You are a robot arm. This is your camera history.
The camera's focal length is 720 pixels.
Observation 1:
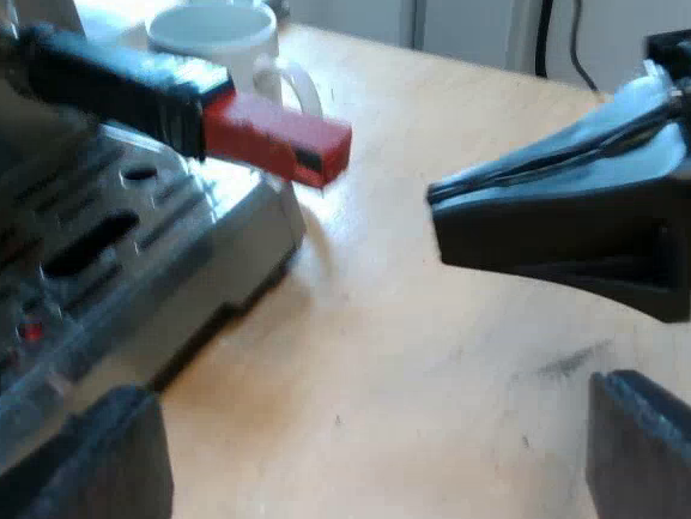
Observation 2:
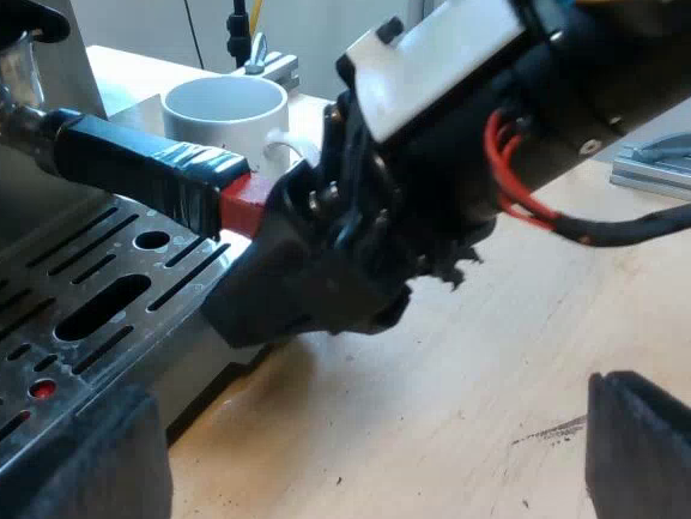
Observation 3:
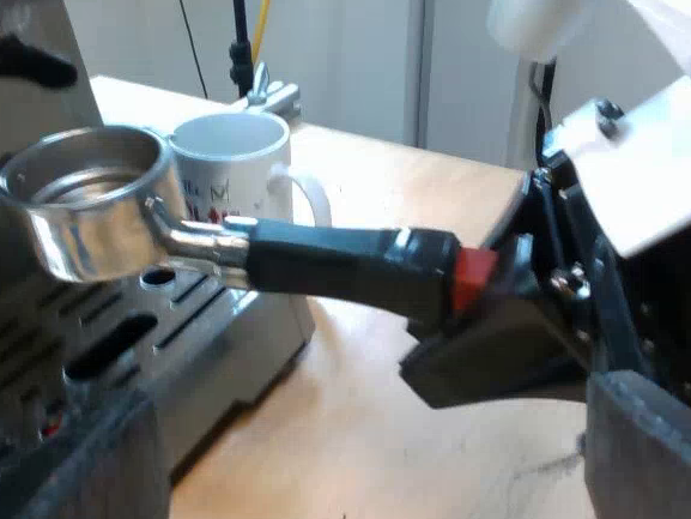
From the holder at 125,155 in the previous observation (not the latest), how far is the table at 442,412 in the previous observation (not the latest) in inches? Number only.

8.1

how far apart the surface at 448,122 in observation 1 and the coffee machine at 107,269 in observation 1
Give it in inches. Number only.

12.4

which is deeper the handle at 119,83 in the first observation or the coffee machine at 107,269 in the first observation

coffee machine

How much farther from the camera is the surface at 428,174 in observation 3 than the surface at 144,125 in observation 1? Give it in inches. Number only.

15.7

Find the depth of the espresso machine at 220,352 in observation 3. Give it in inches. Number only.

14.4

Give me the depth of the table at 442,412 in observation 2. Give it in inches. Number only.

14.8

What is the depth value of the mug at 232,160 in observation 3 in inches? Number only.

17.9

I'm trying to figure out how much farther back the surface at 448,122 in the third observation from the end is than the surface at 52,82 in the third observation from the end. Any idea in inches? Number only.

11.5

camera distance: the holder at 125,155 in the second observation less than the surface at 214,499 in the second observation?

Yes.

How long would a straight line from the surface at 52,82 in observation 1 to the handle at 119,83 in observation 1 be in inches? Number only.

1.3

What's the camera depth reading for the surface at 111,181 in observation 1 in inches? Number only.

15.3

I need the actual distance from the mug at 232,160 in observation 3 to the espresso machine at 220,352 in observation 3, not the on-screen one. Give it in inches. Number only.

5.6

